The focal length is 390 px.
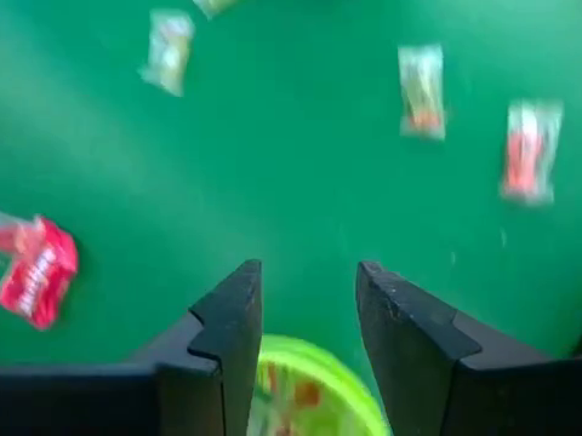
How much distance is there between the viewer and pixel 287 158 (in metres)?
0.342

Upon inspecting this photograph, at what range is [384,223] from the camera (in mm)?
324

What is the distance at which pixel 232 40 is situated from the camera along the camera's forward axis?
36.5cm

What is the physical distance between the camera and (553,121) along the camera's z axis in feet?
1.053

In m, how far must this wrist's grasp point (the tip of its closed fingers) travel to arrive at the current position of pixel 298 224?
0.223

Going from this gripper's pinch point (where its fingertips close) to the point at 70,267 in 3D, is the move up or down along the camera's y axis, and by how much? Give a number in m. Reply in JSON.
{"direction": "down", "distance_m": 0.024}

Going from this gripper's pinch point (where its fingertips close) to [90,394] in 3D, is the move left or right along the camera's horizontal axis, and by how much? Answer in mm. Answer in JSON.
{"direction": "left", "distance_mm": 26}

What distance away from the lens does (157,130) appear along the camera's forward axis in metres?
0.359

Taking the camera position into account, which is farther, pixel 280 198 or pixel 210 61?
pixel 210 61

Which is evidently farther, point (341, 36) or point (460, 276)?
point (341, 36)

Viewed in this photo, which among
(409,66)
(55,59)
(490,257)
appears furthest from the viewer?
(55,59)

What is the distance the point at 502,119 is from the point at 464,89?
4.0 cm

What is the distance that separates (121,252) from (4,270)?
0.115 m

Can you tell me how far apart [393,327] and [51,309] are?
1.120 feet

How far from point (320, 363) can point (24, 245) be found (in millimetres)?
290

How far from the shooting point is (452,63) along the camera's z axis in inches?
13.34

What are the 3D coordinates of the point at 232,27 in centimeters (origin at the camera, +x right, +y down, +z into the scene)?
(-5.5, -18.0, 36.7)

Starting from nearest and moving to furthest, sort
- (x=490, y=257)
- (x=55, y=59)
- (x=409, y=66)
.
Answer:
(x=490, y=257), (x=409, y=66), (x=55, y=59)

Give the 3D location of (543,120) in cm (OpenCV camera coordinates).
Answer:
(20.5, -7.9, 32.1)

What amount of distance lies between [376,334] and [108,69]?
38.5 centimetres

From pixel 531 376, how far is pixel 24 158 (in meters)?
0.438

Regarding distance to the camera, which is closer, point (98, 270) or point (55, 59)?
point (98, 270)

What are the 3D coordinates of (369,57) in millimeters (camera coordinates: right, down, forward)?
(69, -142, 348)

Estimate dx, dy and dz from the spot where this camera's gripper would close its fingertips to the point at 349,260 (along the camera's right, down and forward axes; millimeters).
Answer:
(40, 17, 213)

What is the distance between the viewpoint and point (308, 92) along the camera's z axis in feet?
1.145

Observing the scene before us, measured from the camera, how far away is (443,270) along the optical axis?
0.314 metres

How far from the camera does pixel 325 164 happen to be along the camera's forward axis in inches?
13.28
